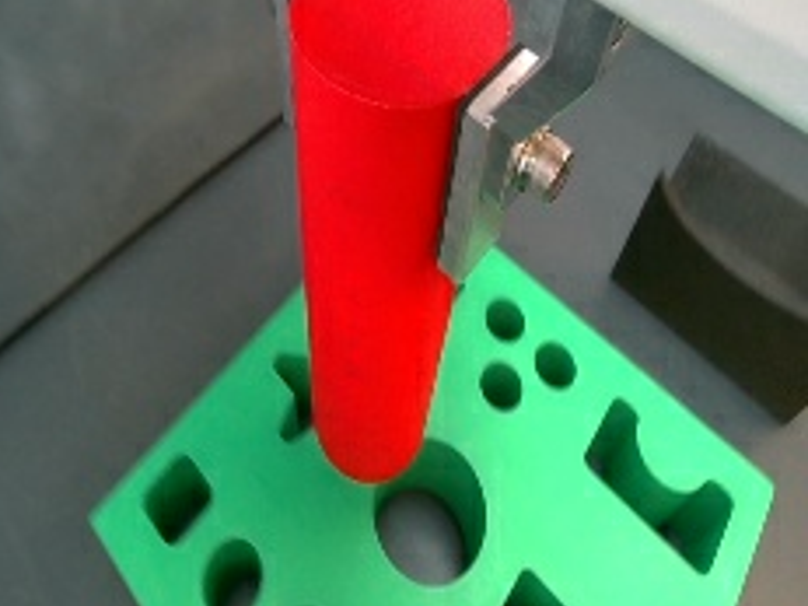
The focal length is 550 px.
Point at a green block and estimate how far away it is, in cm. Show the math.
Position in the image: (610, 541)
Edges: (120, 486), (767, 486)
Size in pixels = 767 - 120 = 647 px
Physical size ≈ 30.5 cm
Depth = focal length * physical size / size in pixels = 550 * 30.5 / 647 = 25.9 cm
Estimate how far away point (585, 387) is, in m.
0.28
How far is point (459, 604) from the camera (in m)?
0.23
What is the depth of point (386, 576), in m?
0.24
